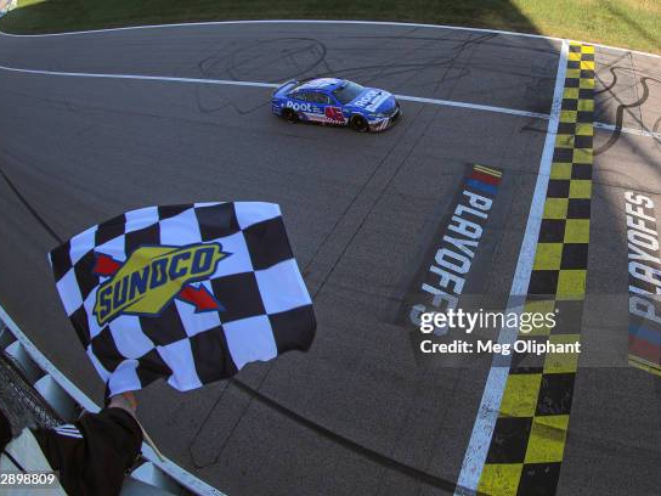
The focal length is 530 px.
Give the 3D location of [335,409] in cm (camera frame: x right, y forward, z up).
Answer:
(7, 649, -198)

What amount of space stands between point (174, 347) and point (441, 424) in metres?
3.71

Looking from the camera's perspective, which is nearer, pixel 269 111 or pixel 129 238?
pixel 129 238

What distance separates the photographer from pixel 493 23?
16.6m

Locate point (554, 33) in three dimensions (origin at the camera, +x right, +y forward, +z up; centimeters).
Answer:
(671, 1571, 642)

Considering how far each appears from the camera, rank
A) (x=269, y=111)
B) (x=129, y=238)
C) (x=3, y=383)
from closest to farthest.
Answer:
(x=3, y=383) → (x=129, y=238) → (x=269, y=111)

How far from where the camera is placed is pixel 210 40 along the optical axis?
19746 millimetres

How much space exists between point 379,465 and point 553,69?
39.4ft

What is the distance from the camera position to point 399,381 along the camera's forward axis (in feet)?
22.1

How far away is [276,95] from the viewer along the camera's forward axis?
42.8ft

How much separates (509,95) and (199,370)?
38.0 ft

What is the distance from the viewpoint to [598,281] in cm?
785

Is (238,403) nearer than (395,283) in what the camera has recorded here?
Yes

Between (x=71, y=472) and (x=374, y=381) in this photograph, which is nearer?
(x=71, y=472)

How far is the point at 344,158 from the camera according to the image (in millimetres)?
11293

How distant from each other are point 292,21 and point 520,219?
1406cm

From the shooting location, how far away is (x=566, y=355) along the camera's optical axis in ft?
22.5

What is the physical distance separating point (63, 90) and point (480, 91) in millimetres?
13863

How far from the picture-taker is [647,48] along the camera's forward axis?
48.1 feet

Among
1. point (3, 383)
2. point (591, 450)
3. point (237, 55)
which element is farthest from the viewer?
point (237, 55)

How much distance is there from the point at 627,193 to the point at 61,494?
10035mm

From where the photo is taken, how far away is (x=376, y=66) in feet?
49.8

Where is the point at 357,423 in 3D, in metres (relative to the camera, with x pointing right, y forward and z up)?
(0.33, 6.29, -2.09)
